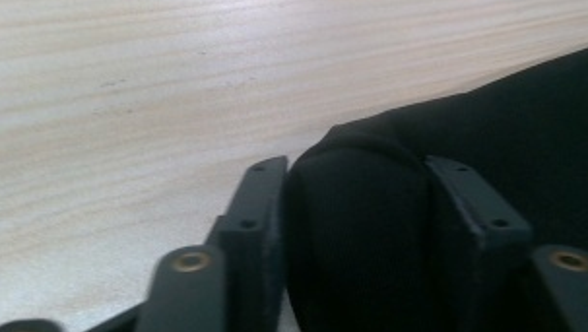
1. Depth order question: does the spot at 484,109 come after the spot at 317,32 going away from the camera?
No
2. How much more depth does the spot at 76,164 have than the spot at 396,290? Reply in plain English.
The extra depth of the spot at 76,164 over the spot at 396,290 is 3.4 centimetres.
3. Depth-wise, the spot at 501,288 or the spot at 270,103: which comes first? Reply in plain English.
Between the spot at 501,288 and the spot at 270,103, the lens is nearest to the spot at 501,288.
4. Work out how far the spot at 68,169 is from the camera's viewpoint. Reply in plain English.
The camera is separated from the spot at 68,169 by 11.5 centimetres.
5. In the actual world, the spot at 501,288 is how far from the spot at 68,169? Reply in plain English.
The real-world distance between the spot at 501,288 and the spot at 68,169 is approximately 10.7 centimetres.
